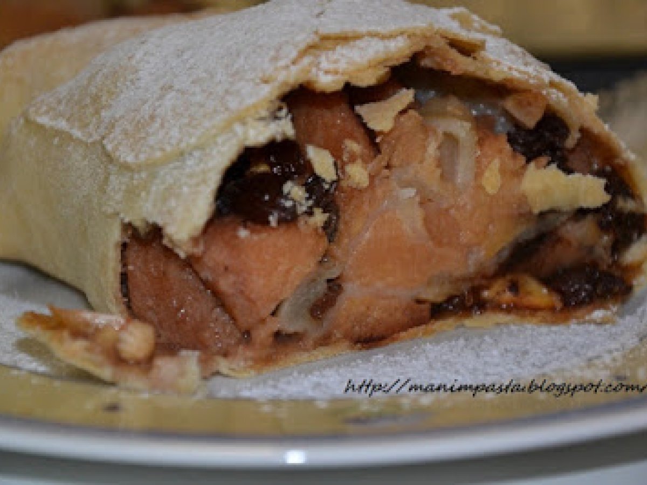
Q1. From end to end, how long is the pastry crumb at column 562, row 189? No need to be exact.
A1. 15 mm

Q2. Let's figure out how wide the raisin at column 269, row 183 is. No need to be exact.
A2. 12 mm

